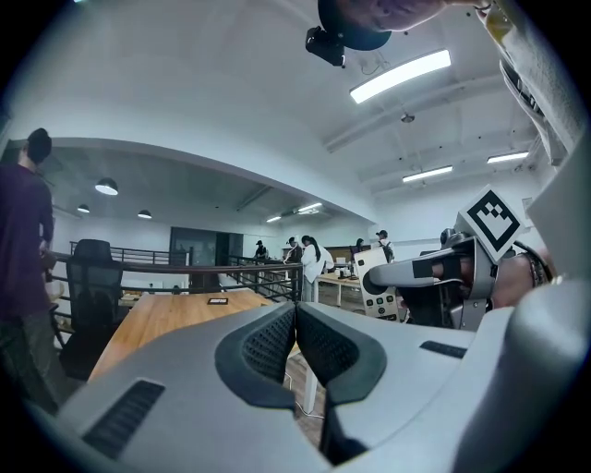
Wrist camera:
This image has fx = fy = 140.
Q1. Which has the larger depth value, the spot at (375, 226) or the spot at (332, 114)?
A1. The spot at (375, 226)

Q2. The spot at (345, 151) or the spot at (361, 201), farther from camera?
A2. The spot at (361, 201)

Q3. Can you tell how far the spot at (339, 199) is from the camera (feet)? Don't use digits.
A3. Eleven feet

